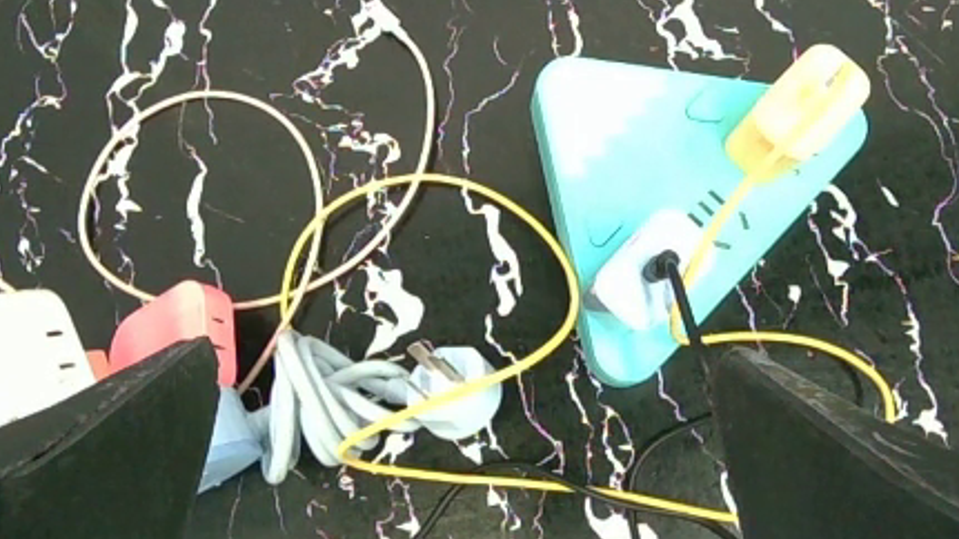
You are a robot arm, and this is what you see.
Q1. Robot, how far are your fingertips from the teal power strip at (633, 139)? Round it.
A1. The gap from the gripper tips to the teal power strip at (633, 139) is around 0.22 meters.

